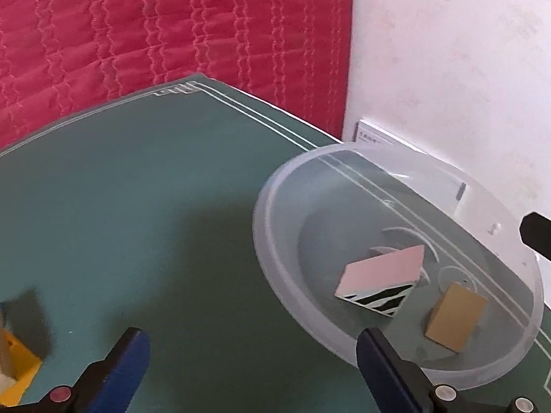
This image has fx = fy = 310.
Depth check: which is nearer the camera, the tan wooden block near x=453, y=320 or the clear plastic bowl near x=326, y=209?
The tan wooden block is closer.
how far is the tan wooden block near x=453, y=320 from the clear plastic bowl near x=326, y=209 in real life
About 132 mm, straight-line.
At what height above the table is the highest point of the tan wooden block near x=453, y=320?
It reaches 27 mm.
